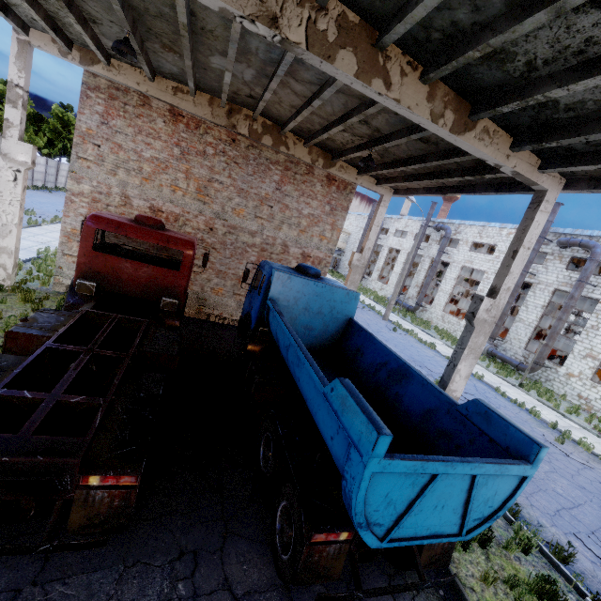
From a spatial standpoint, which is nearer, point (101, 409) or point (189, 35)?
point (101, 409)

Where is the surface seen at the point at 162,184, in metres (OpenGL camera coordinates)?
(-5.21, 4.40, -11.39)

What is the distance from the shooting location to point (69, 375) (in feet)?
15.9

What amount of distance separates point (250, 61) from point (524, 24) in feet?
19.9

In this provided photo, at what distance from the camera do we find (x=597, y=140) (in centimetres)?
540

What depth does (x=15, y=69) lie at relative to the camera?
8.79 meters

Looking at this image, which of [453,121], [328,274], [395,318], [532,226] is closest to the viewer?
[453,121]

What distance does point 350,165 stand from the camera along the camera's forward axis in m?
12.7

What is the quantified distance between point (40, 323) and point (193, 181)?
7.48 m

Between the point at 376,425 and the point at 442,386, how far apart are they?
5776mm

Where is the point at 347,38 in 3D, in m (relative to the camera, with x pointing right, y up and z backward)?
(0.76, 4.19, -4.80)

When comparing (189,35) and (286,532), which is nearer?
(286,532)

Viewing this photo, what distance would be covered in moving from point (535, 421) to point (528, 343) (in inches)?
453

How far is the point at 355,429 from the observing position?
3.44 meters

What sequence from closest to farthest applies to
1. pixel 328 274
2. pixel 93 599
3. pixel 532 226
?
pixel 93 599 < pixel 532 226 < pixel 328 274

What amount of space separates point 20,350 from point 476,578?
9.76m

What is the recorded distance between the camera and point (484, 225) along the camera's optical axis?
29.2m

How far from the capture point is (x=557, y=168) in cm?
623

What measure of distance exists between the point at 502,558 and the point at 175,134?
15.2 metres

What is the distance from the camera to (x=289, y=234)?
1335cm

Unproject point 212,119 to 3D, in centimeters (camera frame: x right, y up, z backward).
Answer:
(-309, 636, -1057)

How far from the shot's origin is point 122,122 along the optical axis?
1048 centimetres

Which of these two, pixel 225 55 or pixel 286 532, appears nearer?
pixel 286 532
